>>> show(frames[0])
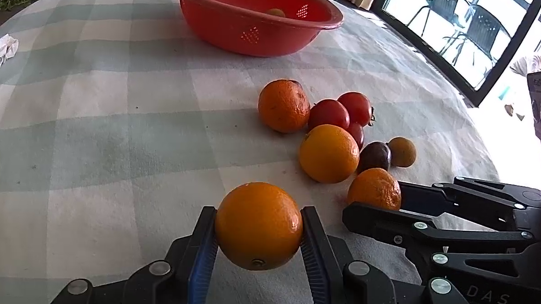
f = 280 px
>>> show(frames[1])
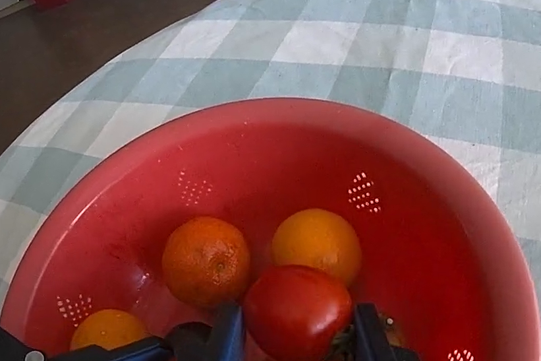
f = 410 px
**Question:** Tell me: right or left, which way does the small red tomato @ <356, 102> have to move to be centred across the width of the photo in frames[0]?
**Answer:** left

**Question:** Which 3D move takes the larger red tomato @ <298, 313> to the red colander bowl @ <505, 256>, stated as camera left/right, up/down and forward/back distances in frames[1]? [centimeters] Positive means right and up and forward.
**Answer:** (+6.2, +1.6, -0.3)

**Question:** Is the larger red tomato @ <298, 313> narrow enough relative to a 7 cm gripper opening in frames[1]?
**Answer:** yes

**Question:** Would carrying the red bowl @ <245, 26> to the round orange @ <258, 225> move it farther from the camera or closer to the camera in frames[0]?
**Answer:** closer

